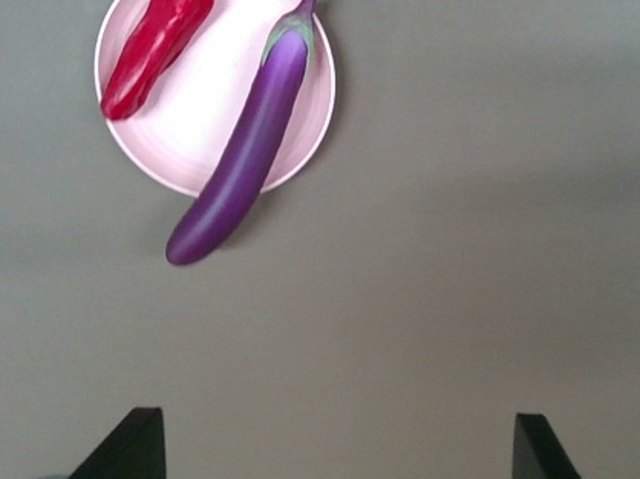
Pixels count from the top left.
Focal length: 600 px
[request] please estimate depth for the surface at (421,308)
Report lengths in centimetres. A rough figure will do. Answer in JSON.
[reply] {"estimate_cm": 56}
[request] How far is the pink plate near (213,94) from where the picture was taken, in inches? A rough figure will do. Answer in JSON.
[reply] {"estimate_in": 20}
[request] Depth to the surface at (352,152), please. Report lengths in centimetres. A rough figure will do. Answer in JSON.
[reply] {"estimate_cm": 53}
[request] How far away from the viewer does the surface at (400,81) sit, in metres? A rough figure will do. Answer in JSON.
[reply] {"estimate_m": 0.50}
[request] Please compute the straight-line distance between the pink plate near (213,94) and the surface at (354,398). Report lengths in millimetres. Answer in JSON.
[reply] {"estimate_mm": 322}
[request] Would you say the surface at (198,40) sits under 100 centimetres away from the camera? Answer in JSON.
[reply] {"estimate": true}
